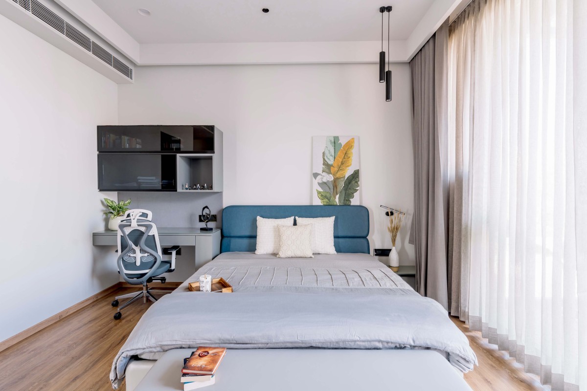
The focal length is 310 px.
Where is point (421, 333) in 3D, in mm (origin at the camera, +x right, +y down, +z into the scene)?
(628, 675, 1515)

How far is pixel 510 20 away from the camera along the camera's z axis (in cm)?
212

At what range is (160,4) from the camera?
111 inches

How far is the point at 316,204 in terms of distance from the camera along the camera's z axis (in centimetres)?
368

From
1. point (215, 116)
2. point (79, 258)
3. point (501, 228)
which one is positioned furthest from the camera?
point (215, 116)

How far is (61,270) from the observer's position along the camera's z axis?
2957mm

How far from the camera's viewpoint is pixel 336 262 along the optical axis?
116 inches

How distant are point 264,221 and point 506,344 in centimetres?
232

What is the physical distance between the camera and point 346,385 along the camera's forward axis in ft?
4.00

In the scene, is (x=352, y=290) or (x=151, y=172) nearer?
(x=352, y=290)

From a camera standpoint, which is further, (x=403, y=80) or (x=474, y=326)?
(x=403, y=80)

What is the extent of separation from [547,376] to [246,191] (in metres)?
3.03

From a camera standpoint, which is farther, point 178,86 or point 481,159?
point 178,86

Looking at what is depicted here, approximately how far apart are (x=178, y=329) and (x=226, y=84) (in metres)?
3.00

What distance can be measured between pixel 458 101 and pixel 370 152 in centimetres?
112

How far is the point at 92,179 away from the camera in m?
3.41

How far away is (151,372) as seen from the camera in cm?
131

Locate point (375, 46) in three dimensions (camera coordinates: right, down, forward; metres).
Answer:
(0.95, -1.72, 3.57)

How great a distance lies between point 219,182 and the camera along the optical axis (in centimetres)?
362

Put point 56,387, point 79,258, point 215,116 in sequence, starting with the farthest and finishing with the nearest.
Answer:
1. point 215,116
2. point 79,258
3. point 56,387

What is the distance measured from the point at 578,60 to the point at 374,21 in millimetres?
2025

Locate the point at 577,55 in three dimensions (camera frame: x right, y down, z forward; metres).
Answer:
(1.44, -0.71, 1.57)

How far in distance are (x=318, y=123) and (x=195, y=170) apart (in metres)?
1.58
